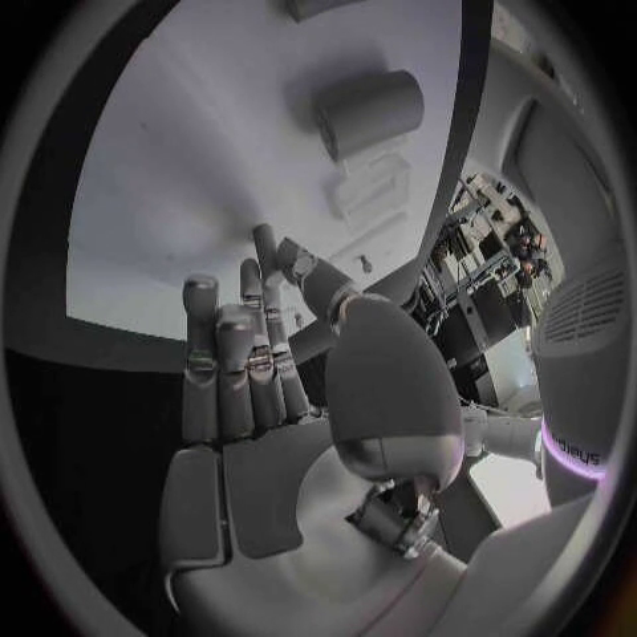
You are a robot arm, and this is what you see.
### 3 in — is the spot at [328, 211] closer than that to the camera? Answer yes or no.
No.

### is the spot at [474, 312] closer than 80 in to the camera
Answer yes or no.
Yes.

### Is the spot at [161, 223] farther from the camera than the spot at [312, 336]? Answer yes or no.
No.

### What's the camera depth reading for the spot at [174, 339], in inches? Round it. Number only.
8

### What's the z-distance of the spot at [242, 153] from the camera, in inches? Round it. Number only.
3

